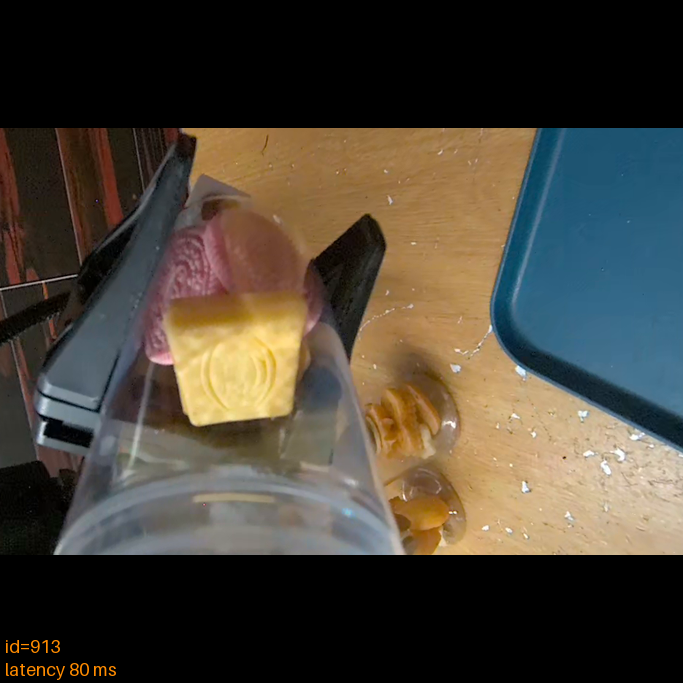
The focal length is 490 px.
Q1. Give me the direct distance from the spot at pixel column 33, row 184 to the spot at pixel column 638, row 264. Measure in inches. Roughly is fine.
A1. 26

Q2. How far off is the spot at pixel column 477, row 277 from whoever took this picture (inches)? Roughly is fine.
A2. 14

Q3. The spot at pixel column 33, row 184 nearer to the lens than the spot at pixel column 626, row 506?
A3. no

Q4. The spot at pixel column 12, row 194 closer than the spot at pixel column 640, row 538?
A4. no

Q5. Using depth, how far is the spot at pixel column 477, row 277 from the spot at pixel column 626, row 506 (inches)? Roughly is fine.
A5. 6

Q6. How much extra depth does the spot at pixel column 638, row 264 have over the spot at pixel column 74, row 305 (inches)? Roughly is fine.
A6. 6

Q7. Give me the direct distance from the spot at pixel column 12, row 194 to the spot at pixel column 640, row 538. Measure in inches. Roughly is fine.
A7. 28

